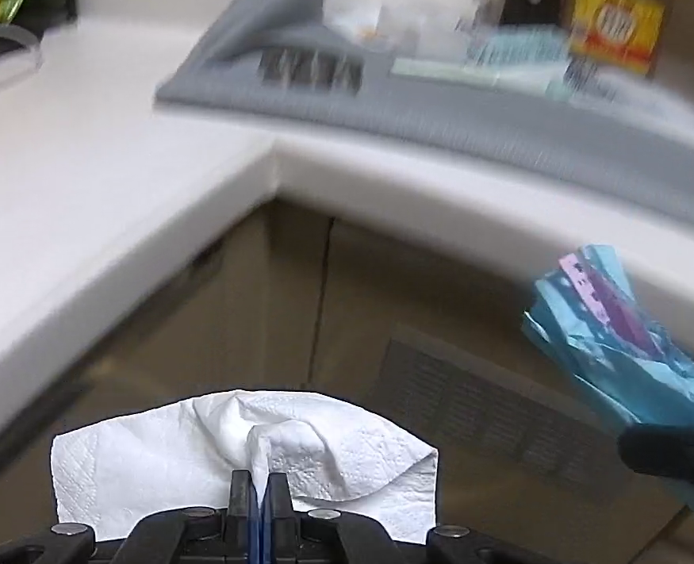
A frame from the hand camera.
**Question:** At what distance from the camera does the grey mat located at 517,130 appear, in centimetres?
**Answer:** 41.7 cm.

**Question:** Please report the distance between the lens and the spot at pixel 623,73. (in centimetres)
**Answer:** 68.2 cm.

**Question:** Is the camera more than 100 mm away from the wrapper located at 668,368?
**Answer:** Yes.

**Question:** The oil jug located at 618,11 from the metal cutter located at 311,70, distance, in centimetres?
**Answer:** 45.9 cm.

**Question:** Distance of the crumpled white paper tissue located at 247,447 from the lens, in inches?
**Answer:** 6.0 in.

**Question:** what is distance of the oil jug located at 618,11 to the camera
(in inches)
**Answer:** 25.3 in.

